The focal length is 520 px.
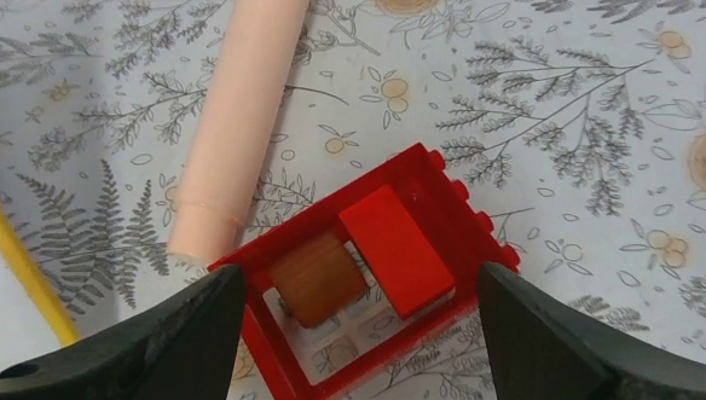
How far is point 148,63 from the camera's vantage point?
27.9cm

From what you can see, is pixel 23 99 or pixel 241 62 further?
pixel 23 99

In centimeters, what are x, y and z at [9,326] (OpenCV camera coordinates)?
(-12.0, 4.4, 18.1)

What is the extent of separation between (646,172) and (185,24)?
244mm

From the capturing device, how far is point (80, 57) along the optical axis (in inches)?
11.21

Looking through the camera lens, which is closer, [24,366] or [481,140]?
[24,366]

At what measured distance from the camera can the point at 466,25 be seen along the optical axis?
0.270 meters

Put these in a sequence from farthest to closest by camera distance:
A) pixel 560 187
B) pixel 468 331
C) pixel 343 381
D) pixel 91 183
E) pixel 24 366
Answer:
pixel 91 183 → pixel 560 187 → pixel 468 331 → pixel 343 381 → pixel 24 366

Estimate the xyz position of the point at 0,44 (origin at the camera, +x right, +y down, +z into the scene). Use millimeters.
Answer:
(-196, -87, 294)

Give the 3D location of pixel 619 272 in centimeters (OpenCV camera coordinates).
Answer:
(11.1, 3.0, 21.3)

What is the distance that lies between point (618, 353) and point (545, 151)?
0.550 feet

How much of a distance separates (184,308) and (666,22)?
27.0 cm

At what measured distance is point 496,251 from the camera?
7.44 inches

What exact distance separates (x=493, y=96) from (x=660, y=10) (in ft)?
0.330

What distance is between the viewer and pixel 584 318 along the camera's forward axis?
0.102 meters

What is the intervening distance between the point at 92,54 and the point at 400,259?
0.205m

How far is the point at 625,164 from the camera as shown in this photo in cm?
23.2

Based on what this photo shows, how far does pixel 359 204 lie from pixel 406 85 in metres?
0.077

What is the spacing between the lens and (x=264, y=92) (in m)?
0.234

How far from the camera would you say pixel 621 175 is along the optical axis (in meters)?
0.230

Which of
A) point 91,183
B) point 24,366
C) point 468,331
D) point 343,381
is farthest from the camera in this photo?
point 91,183

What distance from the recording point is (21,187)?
0.256 meters

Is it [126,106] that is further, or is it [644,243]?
[126,106]
